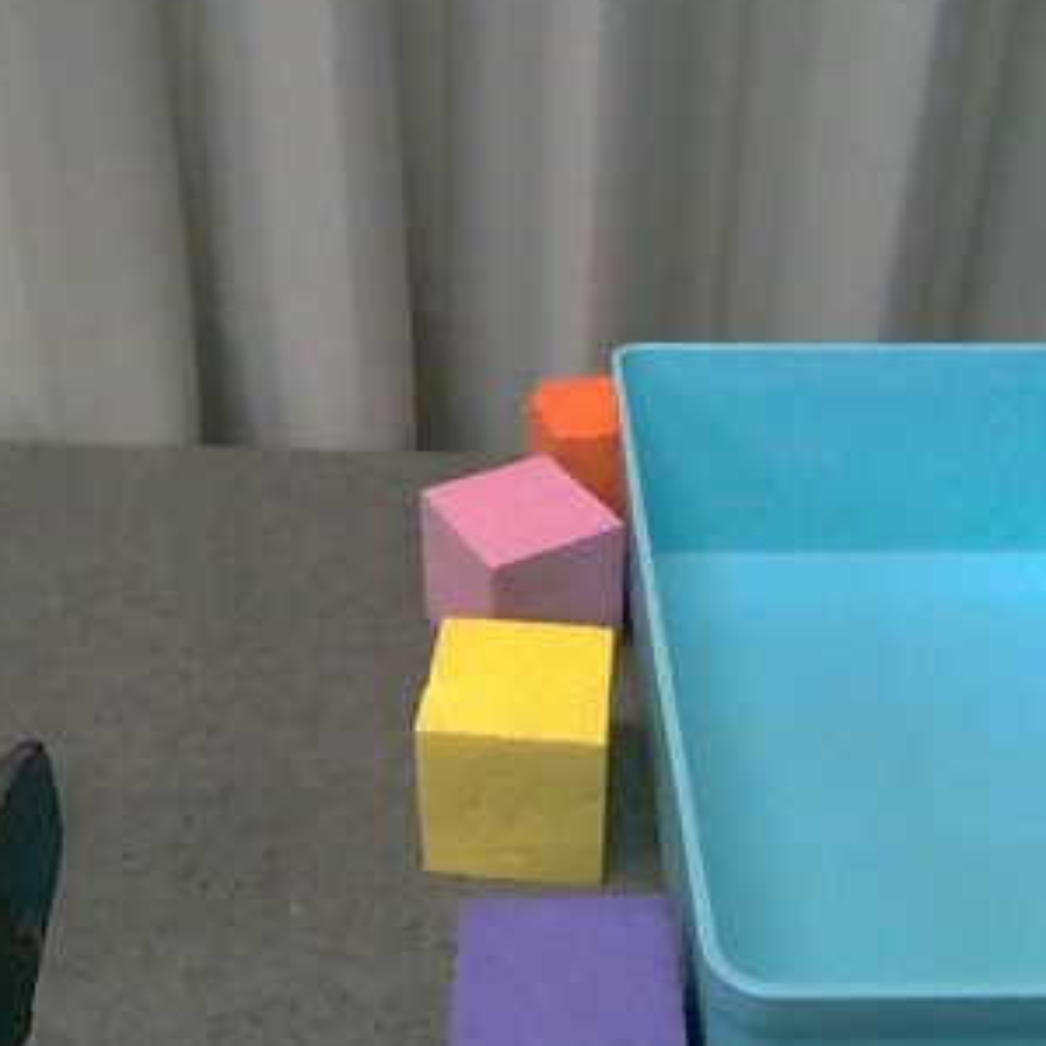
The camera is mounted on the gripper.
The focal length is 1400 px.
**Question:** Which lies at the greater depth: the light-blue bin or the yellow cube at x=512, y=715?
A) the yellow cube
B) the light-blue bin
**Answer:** B) the light-blue bin

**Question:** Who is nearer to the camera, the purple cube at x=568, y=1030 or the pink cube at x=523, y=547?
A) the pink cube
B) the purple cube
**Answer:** B) the purple cube

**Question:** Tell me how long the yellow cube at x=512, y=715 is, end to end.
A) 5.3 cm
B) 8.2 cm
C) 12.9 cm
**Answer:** B) 8.2 cm

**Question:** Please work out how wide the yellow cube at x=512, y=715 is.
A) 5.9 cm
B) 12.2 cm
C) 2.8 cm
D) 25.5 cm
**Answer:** A) 5.9 cm

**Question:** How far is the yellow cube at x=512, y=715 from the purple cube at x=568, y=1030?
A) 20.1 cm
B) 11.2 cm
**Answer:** B) 11.2 cm

